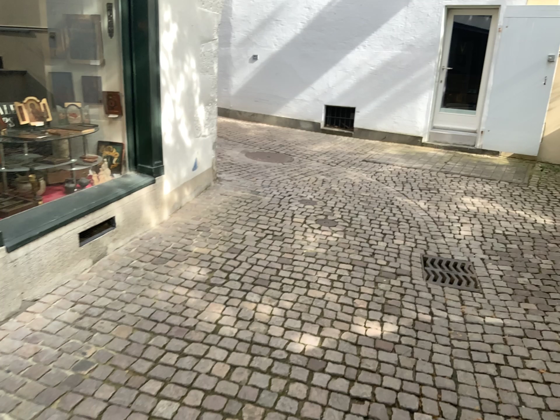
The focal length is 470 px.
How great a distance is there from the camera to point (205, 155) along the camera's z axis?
5.00 metres

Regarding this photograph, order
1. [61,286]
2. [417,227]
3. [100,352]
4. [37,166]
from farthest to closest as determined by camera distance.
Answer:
[417,227] > [37,166] > [61,286] > [100,352]

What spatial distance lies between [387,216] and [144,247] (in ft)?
8.00

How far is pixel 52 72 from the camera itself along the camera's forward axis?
145 inches

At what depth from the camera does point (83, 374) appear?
2.07 m

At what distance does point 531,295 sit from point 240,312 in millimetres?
2033

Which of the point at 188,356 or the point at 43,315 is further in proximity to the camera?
the point at 43,315

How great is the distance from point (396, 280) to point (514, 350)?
3.07ft

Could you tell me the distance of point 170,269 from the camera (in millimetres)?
3174

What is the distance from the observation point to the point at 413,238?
4168 millimetres

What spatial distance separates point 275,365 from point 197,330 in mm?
491

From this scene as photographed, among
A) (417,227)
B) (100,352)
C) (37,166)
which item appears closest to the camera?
(100,352)

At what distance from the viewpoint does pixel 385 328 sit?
2686mm

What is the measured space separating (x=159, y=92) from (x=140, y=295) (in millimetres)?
1746

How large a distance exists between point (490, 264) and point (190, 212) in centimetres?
258

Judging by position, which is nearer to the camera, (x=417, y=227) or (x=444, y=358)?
(x=444, y=358)

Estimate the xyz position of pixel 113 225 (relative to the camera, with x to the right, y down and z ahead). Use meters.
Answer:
(-1.13, 0.11, 3.27)

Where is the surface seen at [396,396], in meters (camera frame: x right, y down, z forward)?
(0.54, 0.84, 2.12)

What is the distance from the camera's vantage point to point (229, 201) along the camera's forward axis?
185 inches

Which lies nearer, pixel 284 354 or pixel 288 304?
pixel 284 354

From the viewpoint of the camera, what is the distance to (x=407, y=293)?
3150mm

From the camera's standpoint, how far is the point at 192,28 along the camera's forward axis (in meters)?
4.23

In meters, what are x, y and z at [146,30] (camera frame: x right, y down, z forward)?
(-0.97, -1.35, 3.52)
